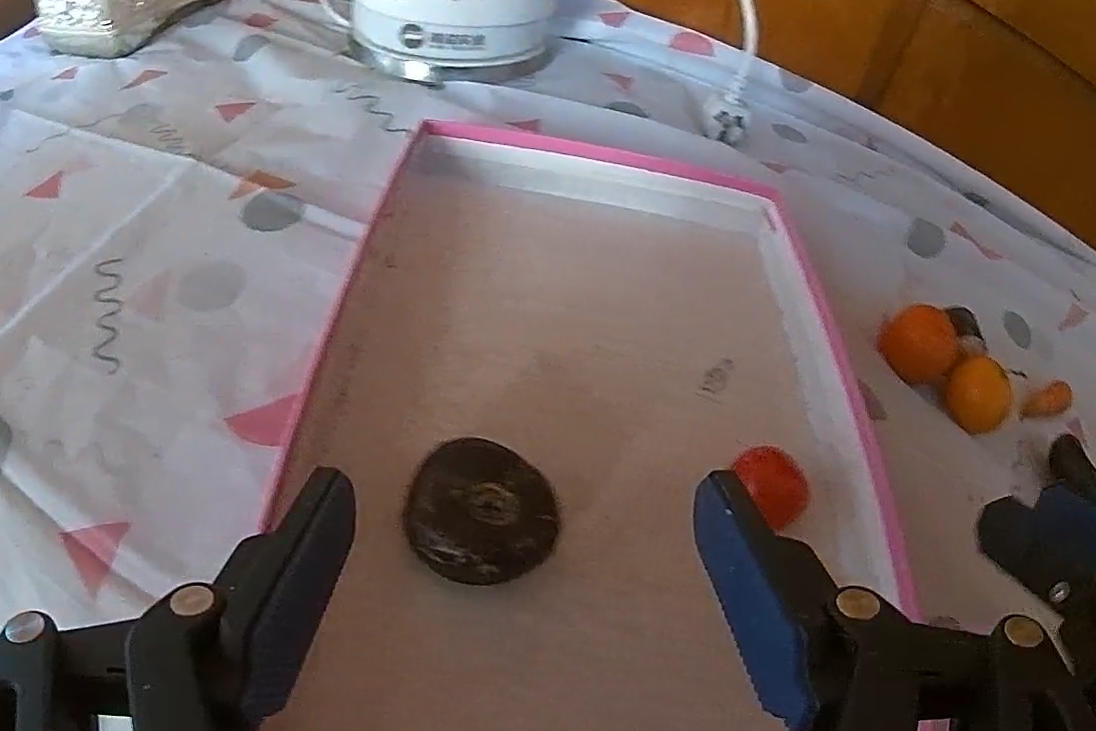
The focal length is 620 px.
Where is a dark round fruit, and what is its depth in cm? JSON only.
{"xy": [479, 512], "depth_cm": 15.8}
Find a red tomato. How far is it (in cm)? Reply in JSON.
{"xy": [769, 475], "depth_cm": 17.8}
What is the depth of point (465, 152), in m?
0.29
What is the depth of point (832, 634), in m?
0.07
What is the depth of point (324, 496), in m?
0.10
